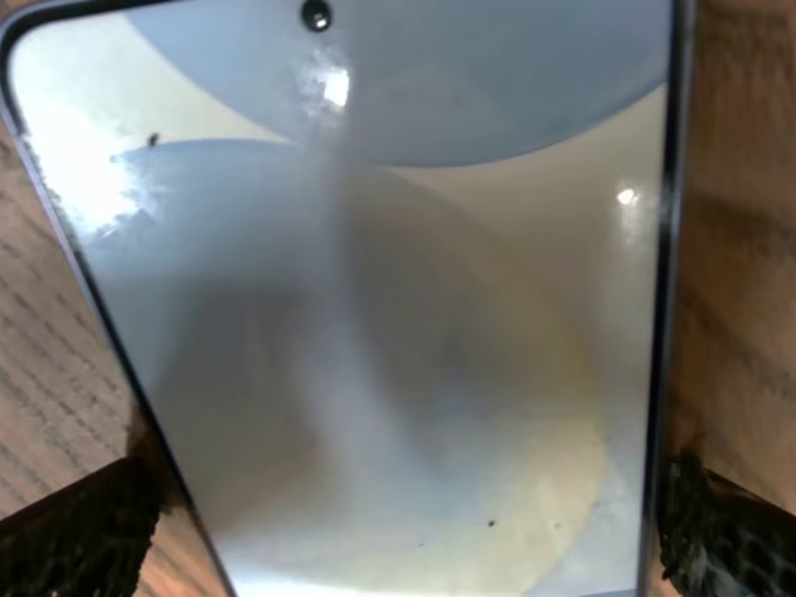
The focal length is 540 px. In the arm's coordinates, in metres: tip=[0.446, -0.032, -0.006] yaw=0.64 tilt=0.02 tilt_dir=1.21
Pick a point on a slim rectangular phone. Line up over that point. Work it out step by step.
Slim rectangular phone: pixel (367, 299)
Where the gripper would land: (410, 490)
Error right in the image ≈ -0.006 m
Error up in the image ≈ 0.042 m
Image right, in the arm's axes = (cos(yaw), sin(yaw)) = (cos(0.64), sin(0.64)) = (0.802, 0.597)
Image up, in the arm's axes = (-sin(yaw), cos(yaw)) = (-0.597, 0.802)
Move = error right × image right + error up × image up = -0.006 × (0.802, 0.597) + 0.042 × (-0.597, 0.802) = (-0.030, 0.030) m
Target = tip + move = (0.446, -0.032) + (-0.030, 0.030) = (0.416, -0.002) m
Length of the move = √((-0.030)² + 0.030²) = 0.042 m
Lined up before moving (within 0.02 m)? 0.042 ≥ 0.02, so no
